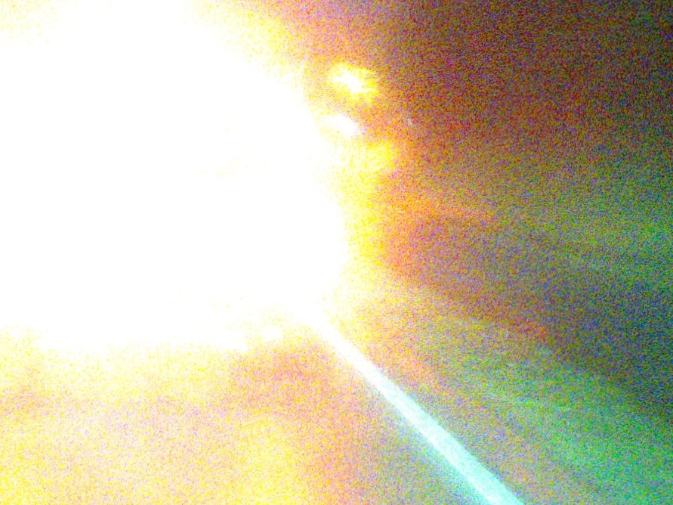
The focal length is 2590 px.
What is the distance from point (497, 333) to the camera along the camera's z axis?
16899mm

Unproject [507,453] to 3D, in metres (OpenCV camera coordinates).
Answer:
(0.76, 0.89, 11.59)

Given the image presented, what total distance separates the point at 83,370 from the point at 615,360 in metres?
3.08

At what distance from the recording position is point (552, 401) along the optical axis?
506 inches

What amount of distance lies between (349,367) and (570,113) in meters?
37.7

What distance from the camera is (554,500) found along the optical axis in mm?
10249

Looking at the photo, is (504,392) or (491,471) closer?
(491,471)

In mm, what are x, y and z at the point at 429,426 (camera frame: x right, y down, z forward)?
(476, 887, 13344)

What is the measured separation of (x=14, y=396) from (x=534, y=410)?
2.96 m

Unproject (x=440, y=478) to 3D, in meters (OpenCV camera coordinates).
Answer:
(0.43, 0.93, 10.79)

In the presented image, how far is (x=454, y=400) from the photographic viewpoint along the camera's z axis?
14.2 m

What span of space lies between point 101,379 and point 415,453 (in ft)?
9.76

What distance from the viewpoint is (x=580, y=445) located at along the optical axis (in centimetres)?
1146

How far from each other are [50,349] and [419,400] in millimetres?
2073

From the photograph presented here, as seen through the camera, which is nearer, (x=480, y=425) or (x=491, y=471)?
(x=491, y=471)

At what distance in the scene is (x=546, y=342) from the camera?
16360 millimetres

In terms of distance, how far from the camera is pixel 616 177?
4163 centimetres

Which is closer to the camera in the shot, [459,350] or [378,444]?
[378,444]

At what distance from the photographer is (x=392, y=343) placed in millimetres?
17761

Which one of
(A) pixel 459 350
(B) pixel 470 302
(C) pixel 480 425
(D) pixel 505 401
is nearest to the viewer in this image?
(C) pixel 480 425

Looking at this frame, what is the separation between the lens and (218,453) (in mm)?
11969

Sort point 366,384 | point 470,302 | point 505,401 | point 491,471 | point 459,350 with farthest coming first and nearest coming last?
point 470,302
point 459,350
point 366,384
point 505,401
point 491,471

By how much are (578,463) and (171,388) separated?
155 inches
